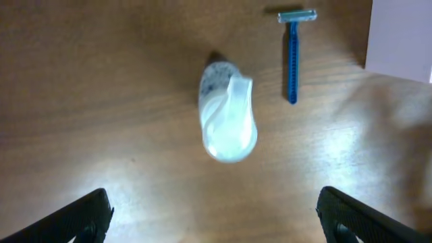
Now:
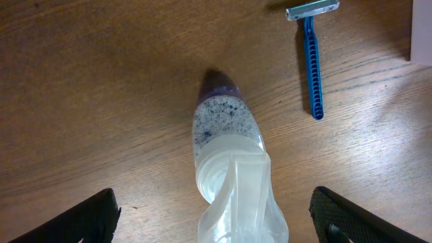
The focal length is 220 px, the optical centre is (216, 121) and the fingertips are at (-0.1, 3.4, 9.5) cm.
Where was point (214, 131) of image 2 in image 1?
[216, 86]
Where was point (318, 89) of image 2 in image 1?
[295, 80]
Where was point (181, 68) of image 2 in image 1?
[192, 47]
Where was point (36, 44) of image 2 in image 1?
[77, 9]
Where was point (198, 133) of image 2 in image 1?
[204, 86]
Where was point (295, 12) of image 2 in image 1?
[284, 16]
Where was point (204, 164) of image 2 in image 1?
[206, 104]
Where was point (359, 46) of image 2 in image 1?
[329, 51]
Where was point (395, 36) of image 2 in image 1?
[355, 48]
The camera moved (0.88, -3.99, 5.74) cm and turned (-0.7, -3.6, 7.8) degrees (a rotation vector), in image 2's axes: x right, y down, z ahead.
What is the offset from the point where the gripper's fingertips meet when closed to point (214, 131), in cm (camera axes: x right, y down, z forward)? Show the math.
In image 1: (216, 86)
Lens distortion: small
With the camera's turn undone = (216, 86) rotated by (0.7, 3.6, -7.8) degrees = (225, 83)
Shift in y = 83 − 131 = -48 px
Pixels from centre = 83 − 121 = -38 px
Depth = (focal length × move down − pixels from centre × move ahead) ÷ shift = (220 × (-3.99) − (-38) × 5.74) ÷ (-48) = (-877.8 − (-218.12)) ÷ (-48) = -659.68 ÷ (-48) = 13.7 cm
Right of the camera = (x − centre x) × depth ÷ focal length = (214 − 216) × 13.7 ÷ 220 = -0.1 cm
Down from the camera = (y − centre y) × depth ÷ focal length = (131 − 121) × 13.7 ÷ 220 = 0.6 cm
From the fingertips = (right, down, depth) − fingertips = (-0.1, 0.6, 13.7) − (-0.1, 3.4, 9.5) = (0.0, -2.8, 4.2) cm
Would the fingertips close on that exact spot? no
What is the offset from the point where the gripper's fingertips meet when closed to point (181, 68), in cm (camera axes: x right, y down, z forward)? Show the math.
In image 1: (192, 47)
Lens distortion: small
With the camera's turn undone = (192, 47) rotated by (0.7, 3.6, -7.8) degrees = (196, 47)
Shift in y = 47 − 68 = -21 px
Pixels from centre = 47 − 121 = -74 px
Depth = (focal length × move down − pixels from centre × move ahead) ÷ shift = (220 × (-3.99) − (-74) × 5.74) ÷ (-21) = (-877.8 − (-424.76)) ÷ (-21) = -453.04 ÷ (-21) = 21.6 cm
Right of the camera = (x − centre x) × depth ÷ focal length = (181 − 216) × 21.6 ÷ 220 = -3.4 cm
Down from the camera = (y − centre y) × depth ÷ focal length = (68 − 121) × 21.6 ÷ 220 = -5.2 cm
From the fingertips = (right, down, depth) − fingertips = (-3.4, -5.2, 21.6) − (-0.1, 3.4, 9.5) = (-3.3, -8.6, 12.1) cm
Would the fingertips close on that exact spot? no
